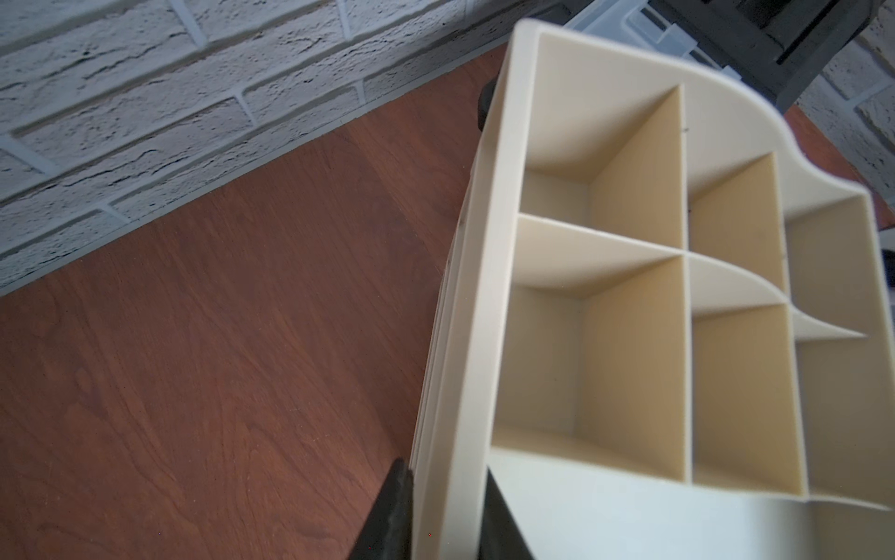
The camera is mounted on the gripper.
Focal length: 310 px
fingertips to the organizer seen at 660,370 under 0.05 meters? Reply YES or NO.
NO
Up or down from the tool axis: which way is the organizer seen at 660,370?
up
